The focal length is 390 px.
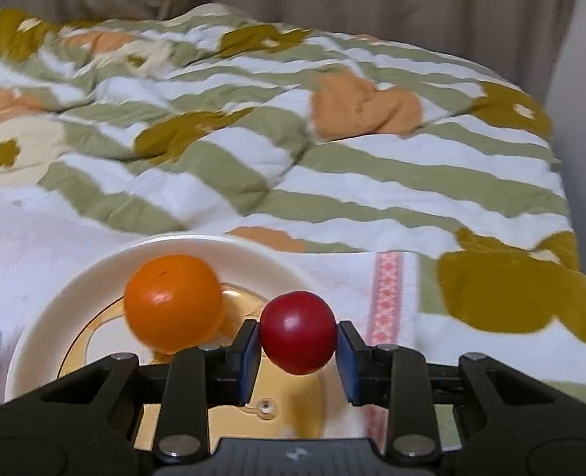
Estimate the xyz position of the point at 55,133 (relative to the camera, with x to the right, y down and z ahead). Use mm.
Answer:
(-462, -202, 661)

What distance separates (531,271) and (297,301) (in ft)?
1.133

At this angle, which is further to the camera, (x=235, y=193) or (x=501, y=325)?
(x=235, y=193)

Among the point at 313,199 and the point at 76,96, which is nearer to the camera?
the point at 313,199

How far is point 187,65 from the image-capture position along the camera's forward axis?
906 mm

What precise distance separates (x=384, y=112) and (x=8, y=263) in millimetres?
645

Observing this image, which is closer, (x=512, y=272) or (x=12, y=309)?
(x=12, y=309)

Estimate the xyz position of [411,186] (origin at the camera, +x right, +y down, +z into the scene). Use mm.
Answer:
(185, -80, 604)

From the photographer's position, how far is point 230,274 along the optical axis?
24.9 centimetres

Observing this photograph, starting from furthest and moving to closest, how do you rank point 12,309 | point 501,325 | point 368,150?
point 368,150, point 501,325, point 12,309

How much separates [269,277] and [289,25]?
41.79 inches

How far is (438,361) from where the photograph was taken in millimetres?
346

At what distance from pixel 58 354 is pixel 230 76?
29.10 inches

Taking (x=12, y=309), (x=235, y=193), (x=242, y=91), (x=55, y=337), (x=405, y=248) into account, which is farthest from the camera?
(x=242, y=91)

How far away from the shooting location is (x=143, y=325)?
0.203 meters

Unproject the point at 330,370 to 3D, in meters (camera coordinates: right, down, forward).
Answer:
(0.020, 0.071, 0.207)

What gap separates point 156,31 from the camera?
39.18 inches

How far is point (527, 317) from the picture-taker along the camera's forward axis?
0.338m

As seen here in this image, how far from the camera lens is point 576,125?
772 millimetres

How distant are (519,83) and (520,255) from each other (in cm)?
94.8

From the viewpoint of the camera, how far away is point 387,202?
57.8 cm

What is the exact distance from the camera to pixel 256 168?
0.597m

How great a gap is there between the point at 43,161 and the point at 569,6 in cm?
130.3
